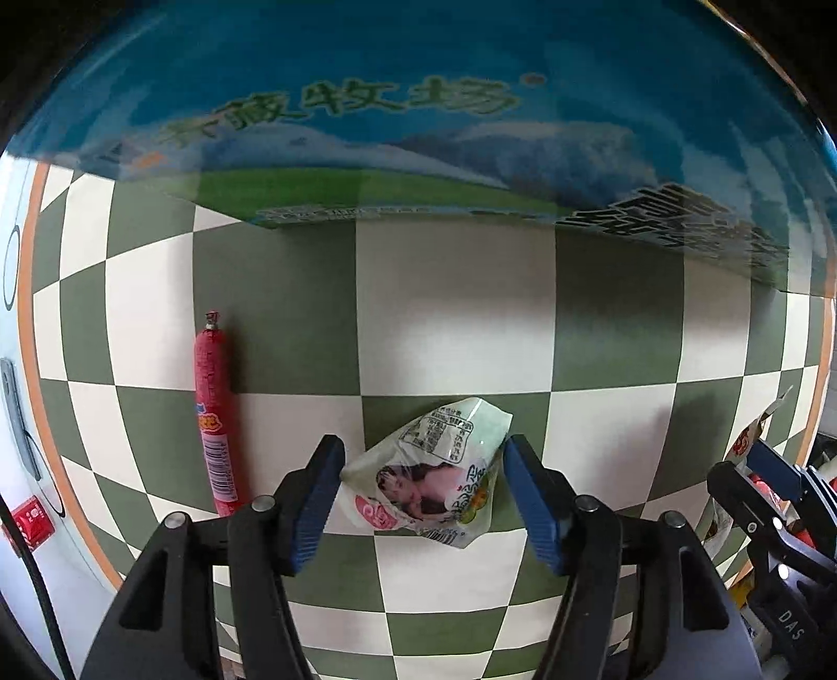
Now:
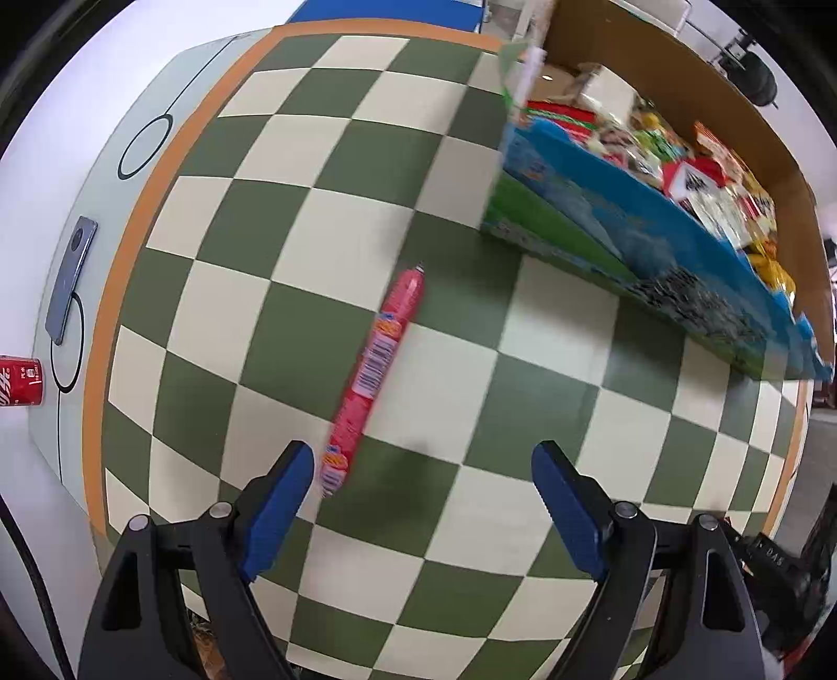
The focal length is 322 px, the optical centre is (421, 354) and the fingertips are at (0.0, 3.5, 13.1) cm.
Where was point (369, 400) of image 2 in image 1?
[233, 503]
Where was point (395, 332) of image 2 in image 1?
[215, 425]
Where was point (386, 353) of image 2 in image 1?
[220, 452]
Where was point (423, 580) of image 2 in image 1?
[394, 627]
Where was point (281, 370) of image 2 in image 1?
[163, 476]
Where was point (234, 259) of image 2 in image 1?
[88, 372]
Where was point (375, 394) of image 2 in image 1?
[235, 495]
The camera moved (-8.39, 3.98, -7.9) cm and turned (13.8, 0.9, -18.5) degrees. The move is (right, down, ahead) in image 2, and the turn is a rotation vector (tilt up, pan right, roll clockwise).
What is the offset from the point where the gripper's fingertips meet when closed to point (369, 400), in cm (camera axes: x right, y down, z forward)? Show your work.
Match in image 1: (233, 503)
Lens distortion: too large to triangulate
Estimated depth ≈ 18.4 cm
Right of the camera = (x - centre x) · depth / focal length = (369 - 421) · 18.4 / 322 = -3.0 cm
Down from the camera = (y - centre y) · depth / focal length = (400 - 354) · 18.4 / 322 = 2.6 cm
Offset = (right, down, depth) - fingertips = (-3.0, 2.6, 18.4) - (0.0, 3.5, 13.1) = (-3.0, -0.9, 5.3) cm
Between the fingers? no
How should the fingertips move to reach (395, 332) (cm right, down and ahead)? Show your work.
Match in image 1: (215, 425)
Lens distortion: too large to triangulate
Estimated depth ≈ 18.5 cm
Right of the camera = (x - centre x) · depth / focal length = (395 - 421) · 18.5 / 322 = -1.5 cm
Down from the camera = (y - centre y) · depth / focal length = (332 - 354) · 18.5 / 322 = -1.3 cm
Offset = (right, down, depth) - fingertips = (-1.5, -1.3, 18.5) - (0.0, 3.5, 13.1) = (-1.5, -4.8, 5.4) cm
Between the fingers? no
